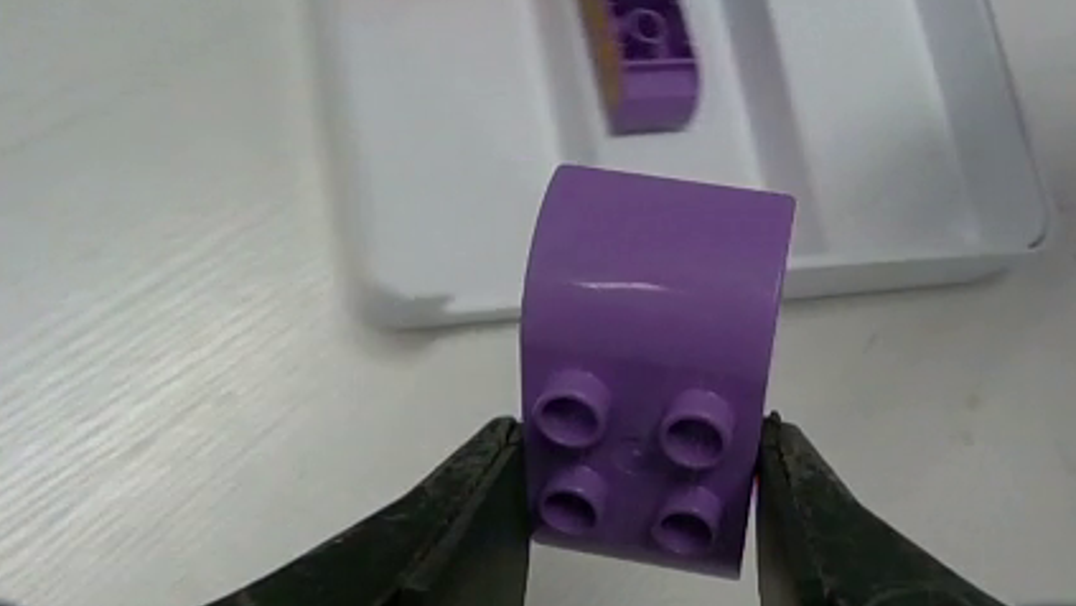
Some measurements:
est. length of the purple brick seen at (657, 273) ... 0.053 m
the purple brick seen at (657, 273) physical width ... 0.031 m
dist the purple brick seen at (657, 273) to the white tray seen at (855, 95) ... 0.320 m
depth order the purple brick seen at (657, 273) vs the white tray - farther ... the white tray
